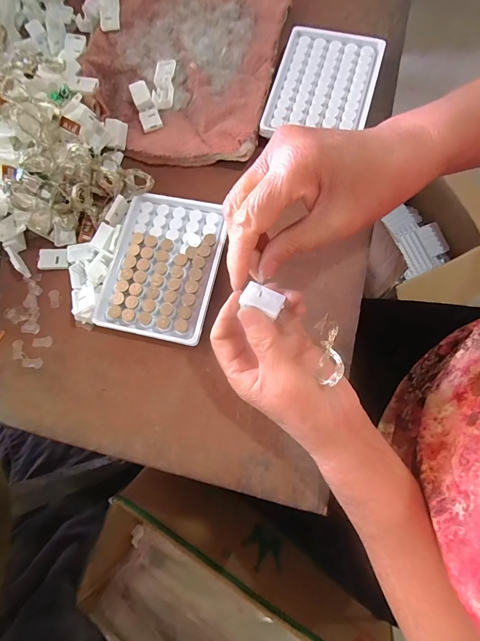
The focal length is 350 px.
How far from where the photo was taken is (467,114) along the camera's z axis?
0.20 metres

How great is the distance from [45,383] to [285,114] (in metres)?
0.33

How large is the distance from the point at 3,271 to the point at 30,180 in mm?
93

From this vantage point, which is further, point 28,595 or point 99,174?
point 28,595

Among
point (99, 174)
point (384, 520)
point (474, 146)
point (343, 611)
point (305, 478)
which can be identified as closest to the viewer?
point (474, 146)

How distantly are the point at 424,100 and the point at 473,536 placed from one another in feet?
5.35

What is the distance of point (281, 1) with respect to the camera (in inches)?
14.49

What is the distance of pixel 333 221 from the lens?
194 mm

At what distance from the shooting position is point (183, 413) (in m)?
0.28

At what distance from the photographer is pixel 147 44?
37.1 cm

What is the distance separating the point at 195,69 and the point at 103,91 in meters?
0.10

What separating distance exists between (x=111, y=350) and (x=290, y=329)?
0.15m

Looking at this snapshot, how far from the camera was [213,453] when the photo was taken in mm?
274

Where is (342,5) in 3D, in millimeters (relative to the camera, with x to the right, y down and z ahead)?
(116, -354, 391)

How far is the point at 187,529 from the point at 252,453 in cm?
29.3

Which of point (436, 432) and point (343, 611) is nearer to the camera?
point (436, 432)

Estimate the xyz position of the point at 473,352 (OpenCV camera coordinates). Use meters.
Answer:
(0.188, 0.026, 0.279)

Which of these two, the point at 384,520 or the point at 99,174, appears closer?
the point at 384,520

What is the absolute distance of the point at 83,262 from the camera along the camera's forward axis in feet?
1.03

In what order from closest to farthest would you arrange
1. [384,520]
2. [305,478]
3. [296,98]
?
[384,520], [305,478], [296,98]

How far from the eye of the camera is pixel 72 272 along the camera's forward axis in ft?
1.02

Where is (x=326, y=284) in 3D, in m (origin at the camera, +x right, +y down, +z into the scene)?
(0.074, -0.031, 0.297)

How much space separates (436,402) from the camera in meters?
0.28
